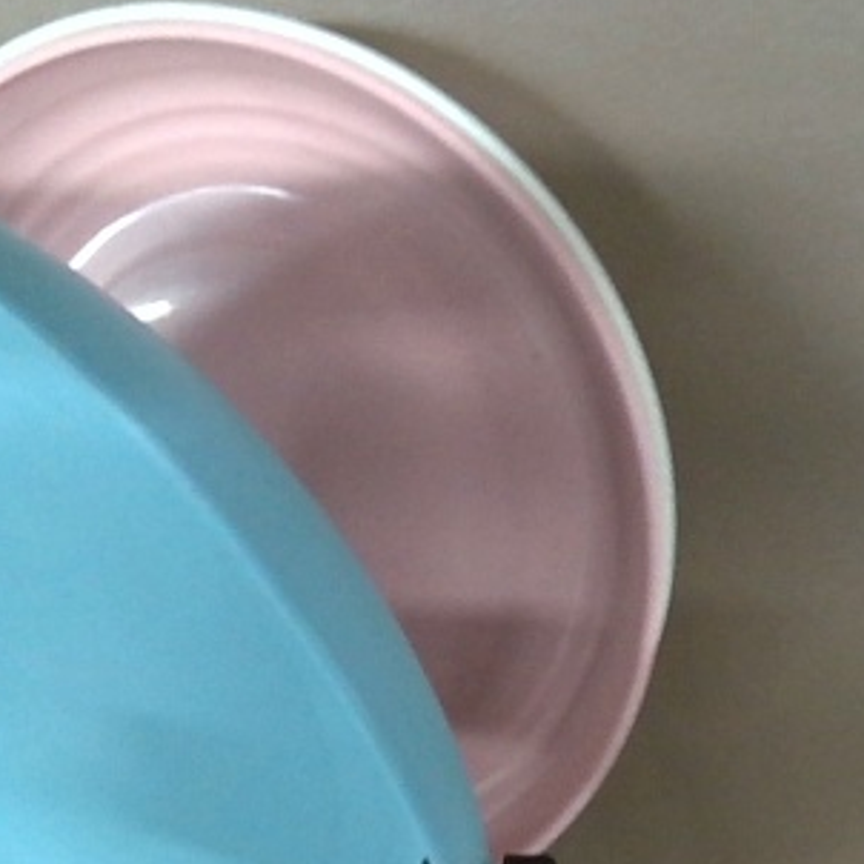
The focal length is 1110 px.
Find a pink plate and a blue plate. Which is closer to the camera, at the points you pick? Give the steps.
Pink plate: at (324, 233), depth ≈ 22.1 cm
Blue plate: at (1, 619), depth ≈ 18.1 cm
Depths: 18.1 < 22.1
Answer: blue plate
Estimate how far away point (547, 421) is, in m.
0.223
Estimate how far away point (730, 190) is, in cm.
21.3
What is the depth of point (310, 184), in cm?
21.6
